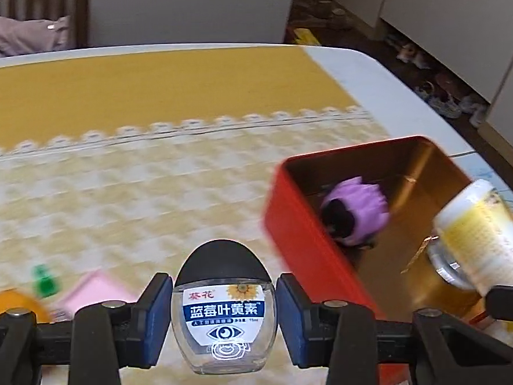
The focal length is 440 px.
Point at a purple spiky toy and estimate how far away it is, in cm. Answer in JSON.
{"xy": [355, 208], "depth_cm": 33.3}
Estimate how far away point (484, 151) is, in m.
1.881
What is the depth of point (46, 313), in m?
0.239
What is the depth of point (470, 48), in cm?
193.7
